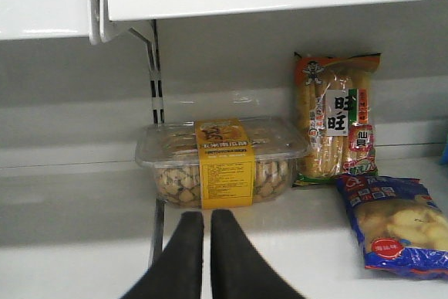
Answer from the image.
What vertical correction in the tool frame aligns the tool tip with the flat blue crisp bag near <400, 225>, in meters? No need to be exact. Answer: Down: 0.17 meters.
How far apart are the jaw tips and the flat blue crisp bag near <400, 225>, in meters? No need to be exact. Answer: 0.38 meters.
